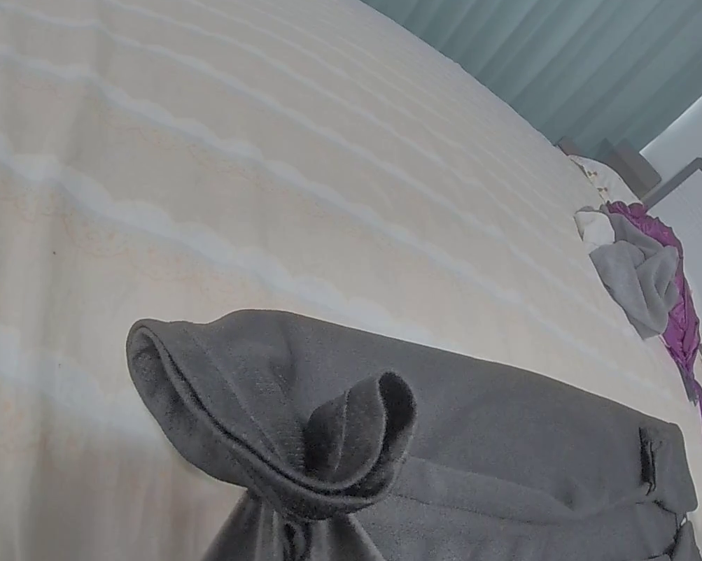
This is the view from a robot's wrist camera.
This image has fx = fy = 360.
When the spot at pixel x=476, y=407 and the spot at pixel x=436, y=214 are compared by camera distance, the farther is the spot at pixel x=436, y=214.
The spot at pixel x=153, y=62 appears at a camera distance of 20.1 cm.
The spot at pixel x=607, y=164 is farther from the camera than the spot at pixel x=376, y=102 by 123.7 cm.
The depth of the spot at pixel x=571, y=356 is 29.3 cm.
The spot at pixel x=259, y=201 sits 17.8 cm from the camera.
